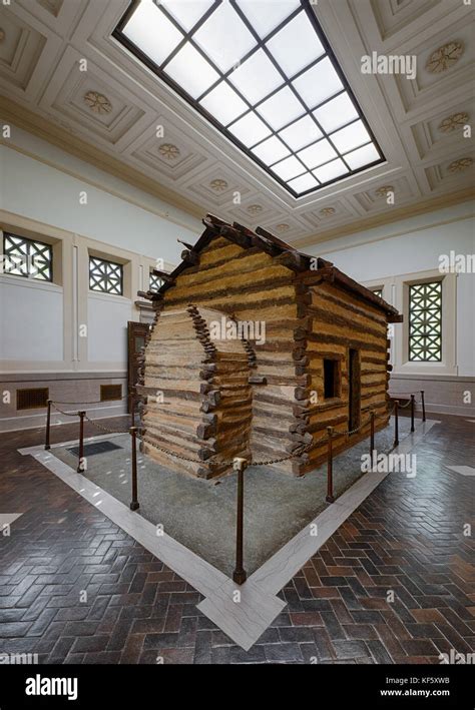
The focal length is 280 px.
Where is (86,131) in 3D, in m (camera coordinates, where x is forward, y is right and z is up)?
(8.91, -4.87, 7.21)

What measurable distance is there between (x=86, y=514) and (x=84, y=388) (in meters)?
6.88

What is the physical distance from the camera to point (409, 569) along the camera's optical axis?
2.90 m

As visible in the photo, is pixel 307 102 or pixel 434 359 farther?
pixel 434 359

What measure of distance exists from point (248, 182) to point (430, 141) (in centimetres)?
642

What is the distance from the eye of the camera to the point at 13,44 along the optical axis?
21.6 feet

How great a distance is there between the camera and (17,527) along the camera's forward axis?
3.55 m

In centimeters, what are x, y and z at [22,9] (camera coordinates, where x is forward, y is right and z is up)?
(587, -457, 735)

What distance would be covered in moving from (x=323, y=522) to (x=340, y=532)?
0.26 metres

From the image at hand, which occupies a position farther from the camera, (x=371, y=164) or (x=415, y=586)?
(x=371, y=164)

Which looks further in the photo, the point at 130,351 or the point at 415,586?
the point at 130,351

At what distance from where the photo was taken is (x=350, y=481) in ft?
16.6

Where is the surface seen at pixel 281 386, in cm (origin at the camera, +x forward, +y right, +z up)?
(578, 91, -65)

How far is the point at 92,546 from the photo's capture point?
320cm

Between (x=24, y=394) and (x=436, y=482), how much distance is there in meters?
10.8

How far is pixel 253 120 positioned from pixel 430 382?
1223 centimetres

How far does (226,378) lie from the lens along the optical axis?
5457 millimetres

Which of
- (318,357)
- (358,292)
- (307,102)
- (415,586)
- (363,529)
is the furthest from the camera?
(307,102)

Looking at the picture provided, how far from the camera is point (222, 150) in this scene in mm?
9734

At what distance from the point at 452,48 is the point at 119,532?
12020 mm

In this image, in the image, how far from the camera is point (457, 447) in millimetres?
7090

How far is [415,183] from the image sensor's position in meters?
11.2

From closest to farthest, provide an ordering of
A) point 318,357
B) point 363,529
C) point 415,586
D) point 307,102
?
point 415,586 → point 363,529 → point 318,357 → point 307,102
